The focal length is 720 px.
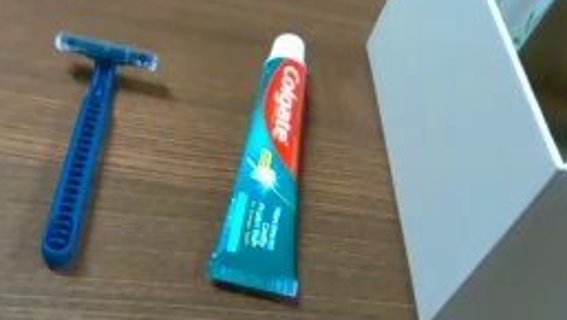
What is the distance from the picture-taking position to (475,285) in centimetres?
25.5

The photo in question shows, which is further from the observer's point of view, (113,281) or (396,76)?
(396,76)

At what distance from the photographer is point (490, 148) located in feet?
0.818

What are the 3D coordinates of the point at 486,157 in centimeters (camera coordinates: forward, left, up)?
(25.2, -7.2, 0.1)

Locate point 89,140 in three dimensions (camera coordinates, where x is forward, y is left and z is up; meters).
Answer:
(0.290, 0.077, 0.008)

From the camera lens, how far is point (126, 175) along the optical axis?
11.65 inches

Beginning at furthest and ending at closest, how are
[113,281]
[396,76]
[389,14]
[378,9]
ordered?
[378,9] > [389,14] > [396,76] > [113,281]

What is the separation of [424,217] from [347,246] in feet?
0.114

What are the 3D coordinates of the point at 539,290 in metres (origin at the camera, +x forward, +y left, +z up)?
(0.258, -0.095, -0.048)

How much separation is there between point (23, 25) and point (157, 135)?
0.087 meters

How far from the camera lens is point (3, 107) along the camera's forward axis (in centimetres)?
30.2

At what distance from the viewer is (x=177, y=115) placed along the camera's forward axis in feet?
1.074

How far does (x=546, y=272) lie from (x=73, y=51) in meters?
0.216

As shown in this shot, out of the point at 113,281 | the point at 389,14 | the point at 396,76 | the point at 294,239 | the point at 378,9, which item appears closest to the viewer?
the point at 113,281

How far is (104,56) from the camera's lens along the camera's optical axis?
0.321 metres

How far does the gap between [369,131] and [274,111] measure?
0.210 ft

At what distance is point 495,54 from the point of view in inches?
10.06

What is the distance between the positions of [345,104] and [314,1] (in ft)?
0.290

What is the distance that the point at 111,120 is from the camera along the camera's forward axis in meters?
0.314

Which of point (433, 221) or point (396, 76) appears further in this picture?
point (396, 76)

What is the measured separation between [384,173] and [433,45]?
66 mm

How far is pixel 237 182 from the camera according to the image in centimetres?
29.4

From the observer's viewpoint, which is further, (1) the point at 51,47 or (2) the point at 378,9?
(2) the point at 378,9
